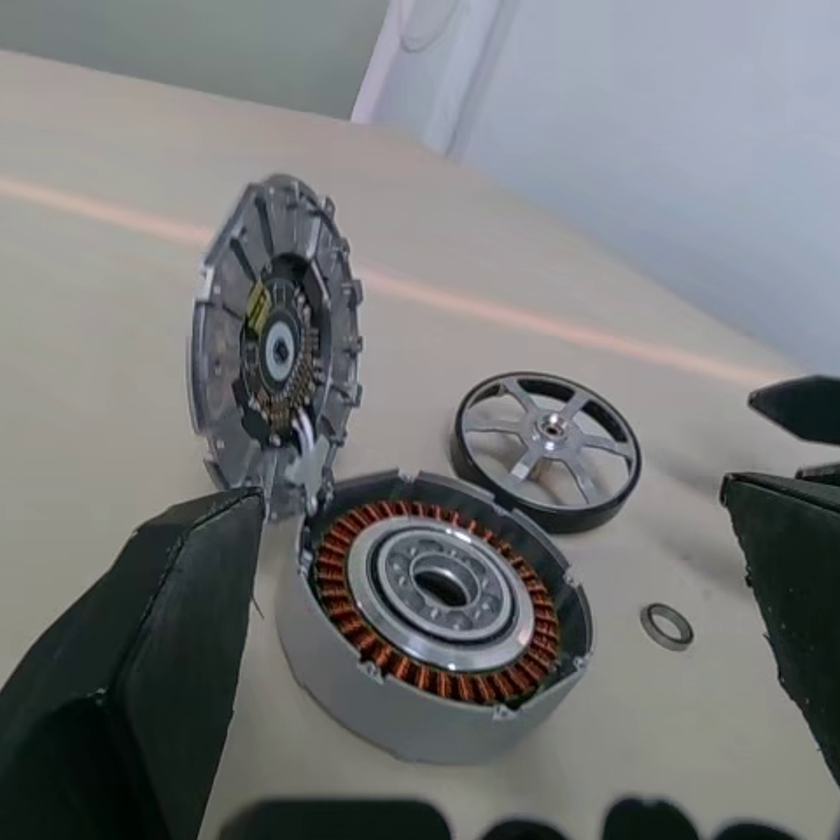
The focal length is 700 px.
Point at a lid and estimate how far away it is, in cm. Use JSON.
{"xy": [273, 385], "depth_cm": 16.4}
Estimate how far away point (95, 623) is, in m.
0.066
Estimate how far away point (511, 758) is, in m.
0.172
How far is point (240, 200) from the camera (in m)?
0.135
